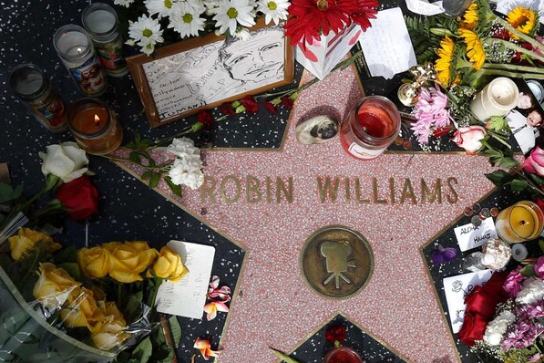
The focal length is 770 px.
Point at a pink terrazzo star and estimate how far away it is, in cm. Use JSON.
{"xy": [290, 228], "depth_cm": 152.2}
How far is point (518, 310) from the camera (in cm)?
144.4
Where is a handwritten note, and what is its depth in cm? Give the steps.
Position in the image: (189, 284)
Edges: (177, 315), (200, 244)
Apparent span = √((200 − 177)² + (315 − 244)²) = 75 px
Actual span ≈ 14.2 cm
Depth = focal length × actual span ÷ apparent span = 770 × 14.2 ÷ 75 = 145.8 cm
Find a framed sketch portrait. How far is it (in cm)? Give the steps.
Position in the image: (211, 71)
Edges: (137, 89), (293, 51)
Apparent span = √((293 − 137)² + (89 − 51)²) = 161 px
Actual span ≈ 30.3 cm
Depth = focal length × actual span ÷ apparent span = 770 × 30.3 ÷ 161 = 144.9 cm
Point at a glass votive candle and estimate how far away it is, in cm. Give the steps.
Position in the image: (80, 59)
Edges: (63, 26), (99, 94)
Apparent span = √((99 − 63)² + (94 − 26)²) = 77 px
Actual span ≈ 13.8 cm
Depth = focal length × actual span ÷ apparent span = 770 × 13.8 ÷ 77 = 138.0 cm
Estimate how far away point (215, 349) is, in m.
1.47
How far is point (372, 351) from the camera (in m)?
1.53
